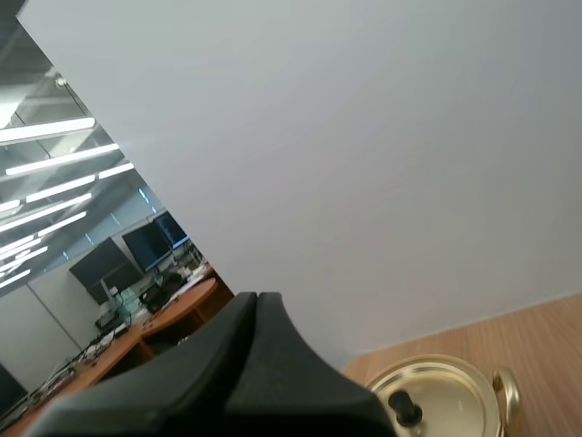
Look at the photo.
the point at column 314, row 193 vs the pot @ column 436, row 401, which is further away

the point at column 314, row 193

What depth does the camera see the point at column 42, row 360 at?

about 233.3 centimetres

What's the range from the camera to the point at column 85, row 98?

about 57.4 centimetres

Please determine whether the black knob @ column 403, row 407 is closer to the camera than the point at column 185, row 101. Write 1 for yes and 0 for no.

1

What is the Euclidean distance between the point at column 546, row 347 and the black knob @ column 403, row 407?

about 21.4 centimetres

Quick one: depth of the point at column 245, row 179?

about 55.1 centimetres

